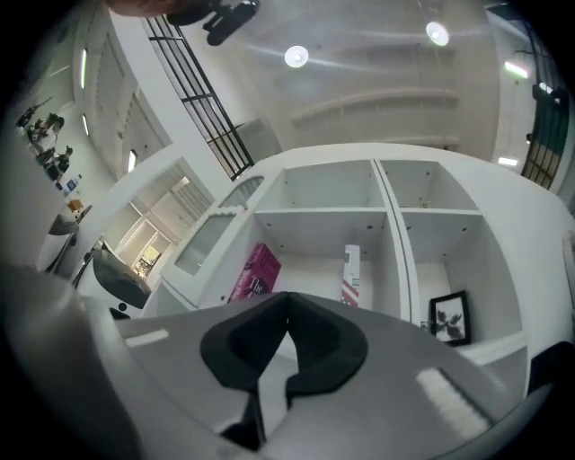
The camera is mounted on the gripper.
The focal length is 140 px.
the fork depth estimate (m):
not in the image
